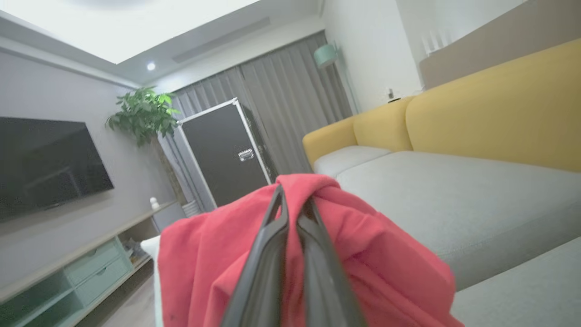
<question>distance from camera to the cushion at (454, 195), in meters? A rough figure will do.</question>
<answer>Roughly 0.67 meters.</answer>
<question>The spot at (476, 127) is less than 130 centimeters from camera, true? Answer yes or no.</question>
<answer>Yes</answer>
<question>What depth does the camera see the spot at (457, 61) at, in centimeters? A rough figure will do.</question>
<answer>About 128 centimeters from the camera.</answer>
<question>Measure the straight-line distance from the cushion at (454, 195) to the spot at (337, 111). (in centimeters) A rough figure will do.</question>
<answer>I get 301 centimeters.</answer>
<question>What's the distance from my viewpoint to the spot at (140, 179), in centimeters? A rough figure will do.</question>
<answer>Around 264 centimeters.</answer>
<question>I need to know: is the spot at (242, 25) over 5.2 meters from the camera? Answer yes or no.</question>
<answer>No</answer>
